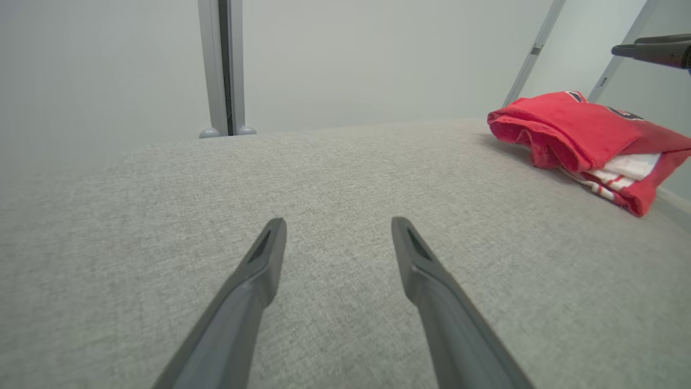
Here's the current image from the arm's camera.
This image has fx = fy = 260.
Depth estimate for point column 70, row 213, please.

5.2 in

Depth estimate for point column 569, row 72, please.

39.8 in

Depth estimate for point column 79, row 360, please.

3.2 in

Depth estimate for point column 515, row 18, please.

29.9 in

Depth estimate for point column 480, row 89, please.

34.6 in

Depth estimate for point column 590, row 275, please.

5.9 in

